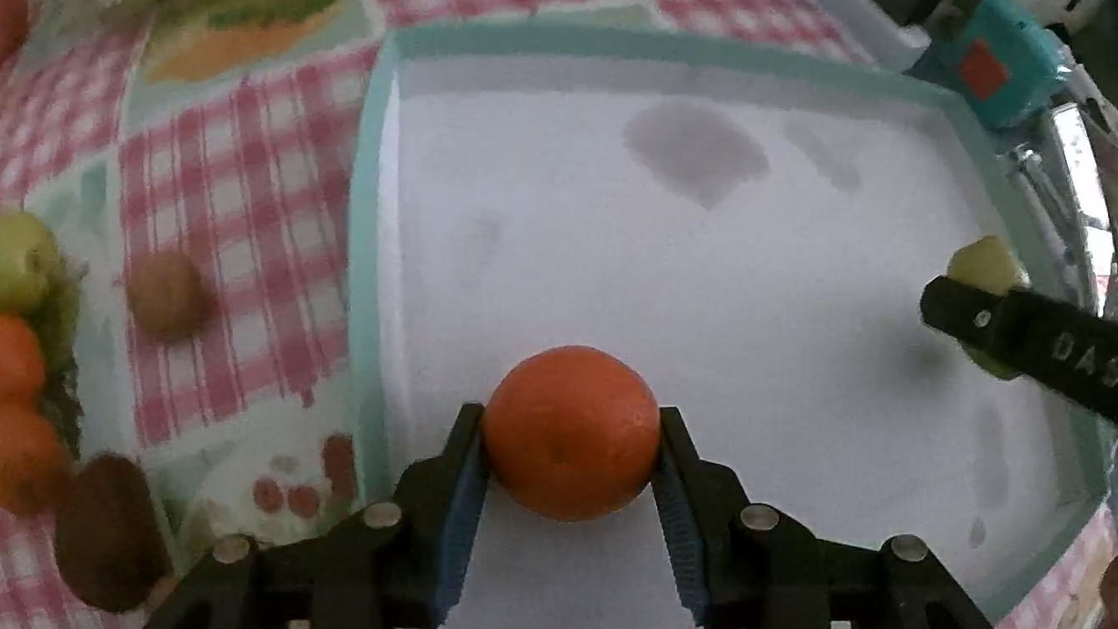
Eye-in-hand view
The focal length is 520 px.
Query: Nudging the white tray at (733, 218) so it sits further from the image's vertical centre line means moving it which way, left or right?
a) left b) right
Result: b
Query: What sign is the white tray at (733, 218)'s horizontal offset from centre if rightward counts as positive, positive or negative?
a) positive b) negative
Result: a
